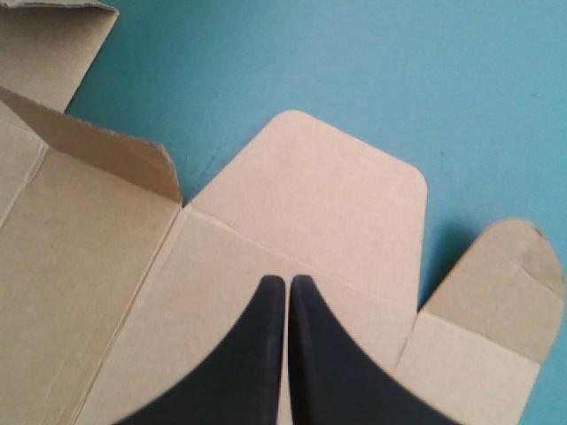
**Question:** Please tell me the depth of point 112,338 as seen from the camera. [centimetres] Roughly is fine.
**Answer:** Roughly 29 centimetres

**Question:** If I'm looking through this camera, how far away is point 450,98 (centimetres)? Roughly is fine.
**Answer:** Roughly 33 centimetres

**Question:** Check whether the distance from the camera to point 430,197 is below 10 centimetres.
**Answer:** No

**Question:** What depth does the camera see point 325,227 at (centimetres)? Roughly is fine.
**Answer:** Roughly 31 centimetres

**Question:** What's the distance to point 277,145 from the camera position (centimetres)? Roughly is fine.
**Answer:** Roughly 31 centimetres

